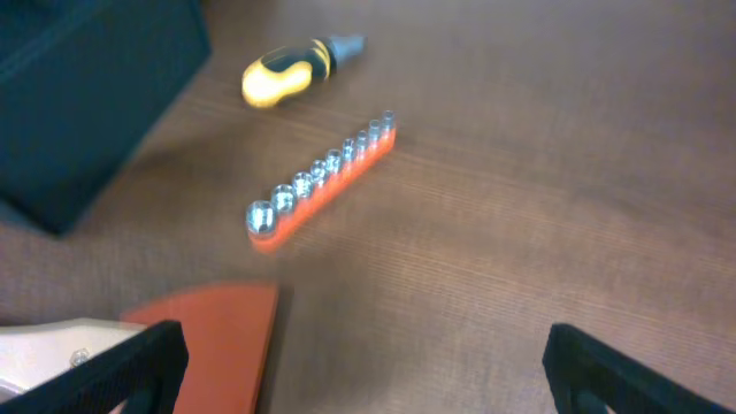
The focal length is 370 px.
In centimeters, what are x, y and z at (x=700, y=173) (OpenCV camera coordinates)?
(24.5, -2.4, 26.9)

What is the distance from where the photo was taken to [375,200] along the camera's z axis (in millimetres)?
236

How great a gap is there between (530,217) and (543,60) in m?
0.175

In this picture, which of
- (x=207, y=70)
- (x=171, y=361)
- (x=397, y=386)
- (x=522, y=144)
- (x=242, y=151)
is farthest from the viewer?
(x=207, y=70)

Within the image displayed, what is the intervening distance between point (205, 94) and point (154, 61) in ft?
0.139

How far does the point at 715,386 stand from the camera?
0.617 feet

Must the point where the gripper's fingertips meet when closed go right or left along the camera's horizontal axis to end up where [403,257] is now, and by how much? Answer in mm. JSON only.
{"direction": "right", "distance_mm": 22}

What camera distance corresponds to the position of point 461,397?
0.178m

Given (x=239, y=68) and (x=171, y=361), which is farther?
(x=239, y=68)

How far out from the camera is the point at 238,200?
230 mm

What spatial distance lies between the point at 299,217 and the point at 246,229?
0.032m

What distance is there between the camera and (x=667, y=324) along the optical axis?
0.670ft

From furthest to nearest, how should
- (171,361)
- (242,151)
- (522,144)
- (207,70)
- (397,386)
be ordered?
(207,70) → (522,144) → (242,151) → (397,386) → (171,361)

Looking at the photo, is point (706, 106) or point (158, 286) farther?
point (706, 106)

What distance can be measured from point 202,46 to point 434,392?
0.957ft

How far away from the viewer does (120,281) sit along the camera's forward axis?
0.197 meters

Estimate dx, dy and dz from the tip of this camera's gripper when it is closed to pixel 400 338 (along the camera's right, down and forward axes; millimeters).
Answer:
(19, 33, 96)

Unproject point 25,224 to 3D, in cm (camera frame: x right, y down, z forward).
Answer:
(-18.4, 1.0, 20.0)

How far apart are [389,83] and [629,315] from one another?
8.85 inches

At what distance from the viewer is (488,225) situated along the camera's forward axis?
232mm

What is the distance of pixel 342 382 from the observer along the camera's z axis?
178mm

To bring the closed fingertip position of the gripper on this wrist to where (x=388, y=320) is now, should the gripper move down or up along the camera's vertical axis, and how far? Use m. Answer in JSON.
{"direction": "down", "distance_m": 0.025}

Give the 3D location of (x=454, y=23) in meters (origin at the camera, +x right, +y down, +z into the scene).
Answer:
(0.086, -0.174, 0.354)

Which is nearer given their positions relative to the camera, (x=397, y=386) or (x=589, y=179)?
(x=397, y=386)

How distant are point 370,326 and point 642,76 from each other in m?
0.330

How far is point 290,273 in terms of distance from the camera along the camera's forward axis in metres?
0.206

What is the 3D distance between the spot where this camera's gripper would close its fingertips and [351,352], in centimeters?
9.9
